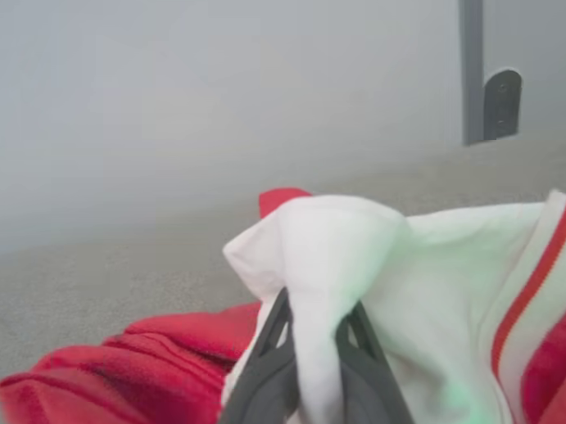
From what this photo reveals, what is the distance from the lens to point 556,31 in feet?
1.34

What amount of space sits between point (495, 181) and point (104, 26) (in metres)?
0.35

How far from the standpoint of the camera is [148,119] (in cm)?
44.5

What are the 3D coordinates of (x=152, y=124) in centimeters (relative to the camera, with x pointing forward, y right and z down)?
(45.0, -14.0, -9.3)

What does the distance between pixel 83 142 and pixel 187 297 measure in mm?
288

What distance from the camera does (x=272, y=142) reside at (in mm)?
467

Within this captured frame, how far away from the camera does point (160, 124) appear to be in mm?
450

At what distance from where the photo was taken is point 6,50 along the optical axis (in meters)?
0.39

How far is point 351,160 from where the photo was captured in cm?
48.9

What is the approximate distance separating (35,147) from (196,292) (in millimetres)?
323

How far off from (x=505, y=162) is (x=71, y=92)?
0.40m

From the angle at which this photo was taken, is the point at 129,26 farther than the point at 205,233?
Yes

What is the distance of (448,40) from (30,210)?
20.97 inches

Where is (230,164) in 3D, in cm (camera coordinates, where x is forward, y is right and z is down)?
(49.1, -6.3, -5.5)

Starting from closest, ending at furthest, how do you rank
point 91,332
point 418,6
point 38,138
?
point 91,332 < point 418,6 < point 38,138

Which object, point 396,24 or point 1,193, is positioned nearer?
point 396,24

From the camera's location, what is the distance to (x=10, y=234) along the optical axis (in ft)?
1.87

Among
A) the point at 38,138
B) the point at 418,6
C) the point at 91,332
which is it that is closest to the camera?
the point at 91,332

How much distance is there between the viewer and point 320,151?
478 millimetres

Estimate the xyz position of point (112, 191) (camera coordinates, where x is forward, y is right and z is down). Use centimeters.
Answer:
(51.6, -21.0, -2.5)

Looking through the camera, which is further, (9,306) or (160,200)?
(160,200)

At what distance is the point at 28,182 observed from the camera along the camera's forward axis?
505 mm
